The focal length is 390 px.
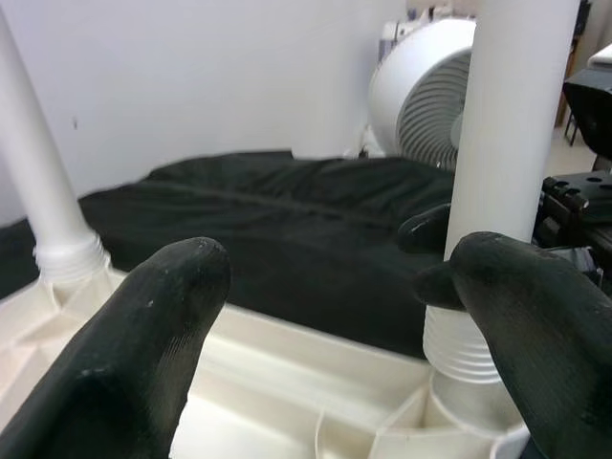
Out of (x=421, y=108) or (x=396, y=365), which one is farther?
(x=421, y=108)

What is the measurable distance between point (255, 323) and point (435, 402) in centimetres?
12.8

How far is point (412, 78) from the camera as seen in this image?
24.84 inches

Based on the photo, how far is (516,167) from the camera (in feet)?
0.564

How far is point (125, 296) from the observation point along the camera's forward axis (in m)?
0.067

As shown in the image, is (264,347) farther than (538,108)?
Yes

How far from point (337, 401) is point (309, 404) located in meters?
0.017

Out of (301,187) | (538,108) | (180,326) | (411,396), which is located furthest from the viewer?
(301,187)

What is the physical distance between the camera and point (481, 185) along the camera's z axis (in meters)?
0.181

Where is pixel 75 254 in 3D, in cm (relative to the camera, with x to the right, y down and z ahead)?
(-20.3, 2.4, 33.6)

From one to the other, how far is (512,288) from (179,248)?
7.2cm

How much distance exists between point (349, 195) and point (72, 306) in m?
0.340

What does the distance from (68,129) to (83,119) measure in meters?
0.026

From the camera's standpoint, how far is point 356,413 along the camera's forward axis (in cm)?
23.0

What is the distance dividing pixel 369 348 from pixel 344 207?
256 mm

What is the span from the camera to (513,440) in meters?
0.200

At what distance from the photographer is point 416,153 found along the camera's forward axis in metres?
0.661

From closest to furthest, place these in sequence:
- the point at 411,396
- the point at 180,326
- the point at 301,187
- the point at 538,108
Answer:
1. the point at 180,326
2. the point at 538,108
3. the point at 411,396
4. the point at 301,187

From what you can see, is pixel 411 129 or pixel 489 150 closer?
pixel 489 150

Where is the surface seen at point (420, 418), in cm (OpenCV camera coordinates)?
(6.8, 11.6, 23.2)

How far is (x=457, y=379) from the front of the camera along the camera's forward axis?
0.210m

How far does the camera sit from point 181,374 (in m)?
0.071

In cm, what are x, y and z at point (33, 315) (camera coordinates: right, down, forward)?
(-22.2, 7.1, 31.2)
